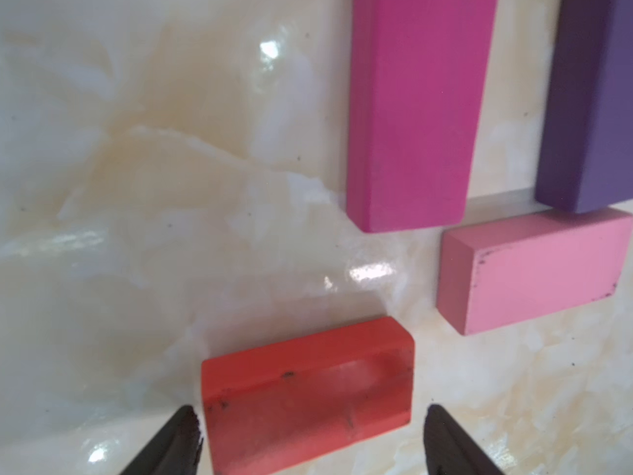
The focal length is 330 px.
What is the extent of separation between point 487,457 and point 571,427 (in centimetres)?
13.5

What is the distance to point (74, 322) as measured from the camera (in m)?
0.083

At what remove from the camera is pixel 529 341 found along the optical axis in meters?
0.134

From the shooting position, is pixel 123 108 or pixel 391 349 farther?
pixel 391 349

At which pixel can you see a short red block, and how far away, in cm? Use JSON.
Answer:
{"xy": [305, 401], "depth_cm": 9.0}

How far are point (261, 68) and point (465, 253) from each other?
0.236 feet

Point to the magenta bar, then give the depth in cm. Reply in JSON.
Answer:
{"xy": [417, 90], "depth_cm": 7.1}

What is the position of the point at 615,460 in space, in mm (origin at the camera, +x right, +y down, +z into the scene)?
(173, 121, 191)

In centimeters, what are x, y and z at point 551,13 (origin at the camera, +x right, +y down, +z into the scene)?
(6.3, -5.6, 8.9)

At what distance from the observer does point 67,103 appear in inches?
2.66

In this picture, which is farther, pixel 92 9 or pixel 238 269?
pixel 238 269

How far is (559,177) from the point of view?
0.099 m

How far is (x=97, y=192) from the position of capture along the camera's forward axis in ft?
0.244

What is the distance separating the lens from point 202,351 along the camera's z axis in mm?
95

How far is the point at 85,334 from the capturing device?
0.084 meters

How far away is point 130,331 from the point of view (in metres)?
0.087

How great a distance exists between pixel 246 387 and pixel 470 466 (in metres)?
0.054

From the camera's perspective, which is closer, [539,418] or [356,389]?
[356,389]

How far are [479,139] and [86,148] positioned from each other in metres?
0.101
